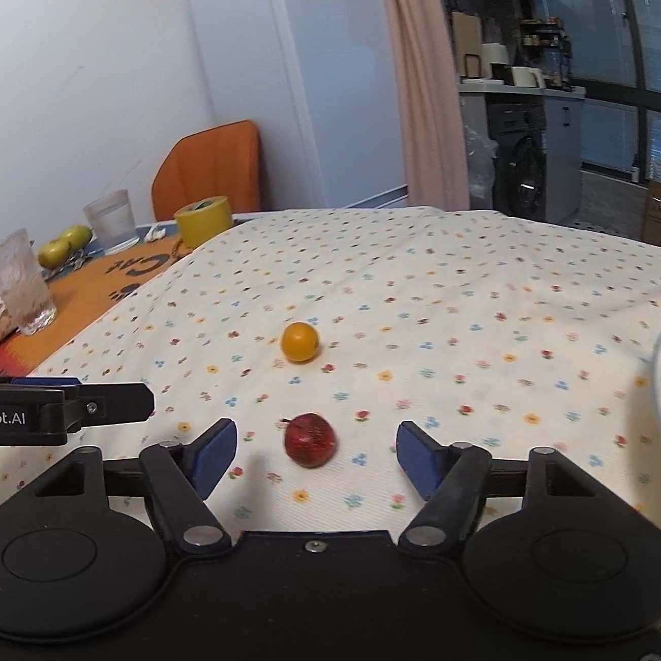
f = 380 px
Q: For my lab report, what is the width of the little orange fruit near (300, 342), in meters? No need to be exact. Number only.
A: 0.03
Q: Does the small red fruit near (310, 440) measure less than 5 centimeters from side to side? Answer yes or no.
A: Yes.
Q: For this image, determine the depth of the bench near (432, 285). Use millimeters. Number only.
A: 298
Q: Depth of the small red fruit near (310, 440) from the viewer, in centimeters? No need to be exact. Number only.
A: 18
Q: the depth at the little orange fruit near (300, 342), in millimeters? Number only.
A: 240
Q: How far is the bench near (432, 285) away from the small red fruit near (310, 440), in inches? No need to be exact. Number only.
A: 7
